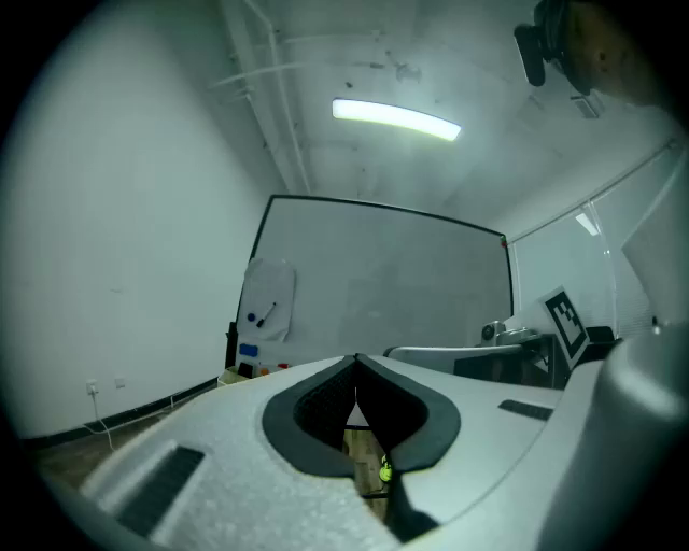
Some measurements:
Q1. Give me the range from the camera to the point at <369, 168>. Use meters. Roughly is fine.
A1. Relative to the camera, the point at <369, 168> sits at a depth of 2.29 m.

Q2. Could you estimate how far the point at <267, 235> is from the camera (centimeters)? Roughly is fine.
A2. Measured from the camera, the point at <267, 235> is 62 cm away.

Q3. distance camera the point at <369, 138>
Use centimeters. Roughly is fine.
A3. The distance between the lens and the point at <369, 138> is 181 cm.

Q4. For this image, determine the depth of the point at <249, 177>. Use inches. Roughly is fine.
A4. The point at <249, 177> sits 74 in from the camera.

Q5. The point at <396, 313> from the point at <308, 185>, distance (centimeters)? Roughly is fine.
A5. The vector from the point at <396, 313> to the point at <308, 185> has a length of 298 cm.

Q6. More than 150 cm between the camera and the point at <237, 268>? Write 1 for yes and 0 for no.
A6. 1

